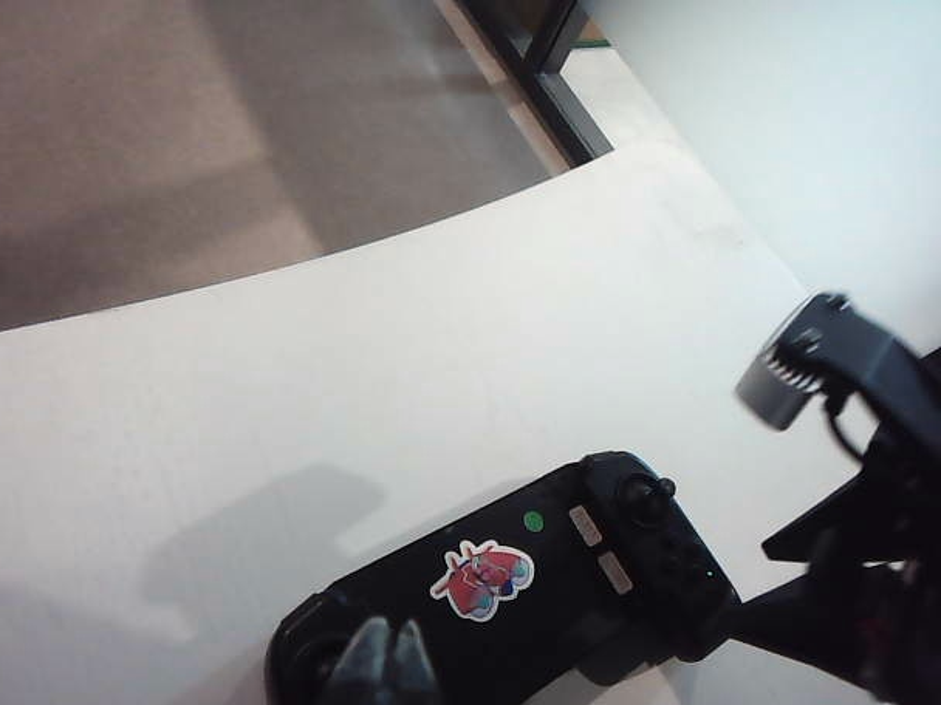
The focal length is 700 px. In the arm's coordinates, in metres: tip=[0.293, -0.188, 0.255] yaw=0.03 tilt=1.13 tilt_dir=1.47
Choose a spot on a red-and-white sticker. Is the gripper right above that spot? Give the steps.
Red-and-white sticker: pixel (485, 577)
Going straight down, the gripper lands: below the picture
Gap right in the picture: about 0.078 m
Gap up in the picture: about 0.081 m
Picture right, in the arm's axes = (cos(yaw), sin(yaw)) = (cos(0.03), sin(0.03)) = (1.000, 0.030)
Picture up, in the arm's axes = (-sin(yaw), cos(yaw)) = (-0.030, 1.000)
Move = gap right * picture right + gap up * picture up = 0.078 * (1.000, 0.030) + 0.081 * (-0.030, 1.000) = (0.076, 0.083) m
New position = tip + move = (0.293, -0.188) + (0.076, 0.083) = (0.369, -0.105) m
Distance to move = sqrt(0.076^2 + 0.083^2) = 0.113 m
Lined up (within 0.02 m)? 0.113 >= 0.02, so no
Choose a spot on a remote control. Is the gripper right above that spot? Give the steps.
Remote control: pixel (508, 620)
Going straight down, the gripper lands: below the picture
Gap right in the picture: about 0.090 m
Gap up in the picture: about 0.063 m
Picture right, in the arm's axes = (cos(yaw), sin(yaw)) = (cos(0.03), sin(0.03)) = (1.000, 0.030)
Picture up, in the arm's axes = (-sin(yaw), cos(yaw)) = (-0.030, 1.000)
Move = gap right * picture right + gap up * picture up = 0.090 * (1.000, 0.030) + 0.063 * (-0.030, 1.000) = (0.088, 0.066) m
New position = tip + move = (0.293, -0.188) + (0.088, 0.066) = (0.381, -0.122) m
Distance to move = sqrt(0.088^2 + 0.066^2) = 0.110 m
Lined up (within 0.02 m)? 0.110 >= 0.02, so no
